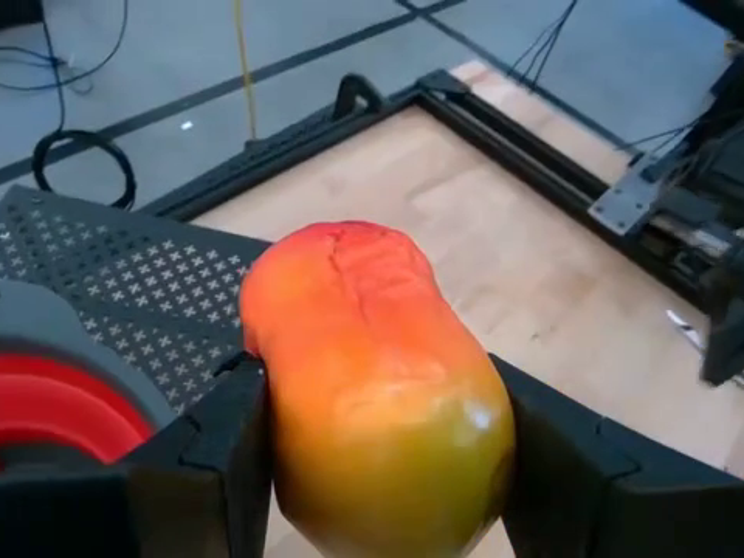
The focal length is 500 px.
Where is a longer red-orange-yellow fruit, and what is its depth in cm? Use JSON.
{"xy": [394, 416], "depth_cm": 7.5}
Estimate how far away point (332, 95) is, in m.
2.141
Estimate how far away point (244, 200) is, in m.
0.574
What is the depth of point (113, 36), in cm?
215.7
